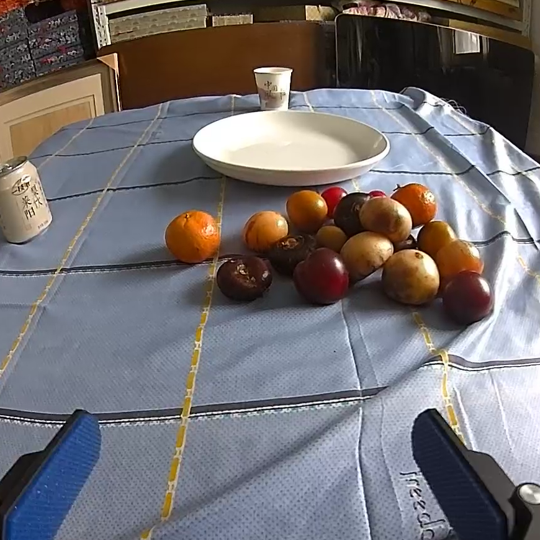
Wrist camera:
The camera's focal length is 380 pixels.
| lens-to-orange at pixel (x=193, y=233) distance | 31.0 cm. |
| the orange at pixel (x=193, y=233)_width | 4.7 cm. |
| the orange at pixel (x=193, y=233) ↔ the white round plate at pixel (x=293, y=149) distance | 27.0 cm. |
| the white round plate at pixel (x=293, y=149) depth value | 50.1 cm. |
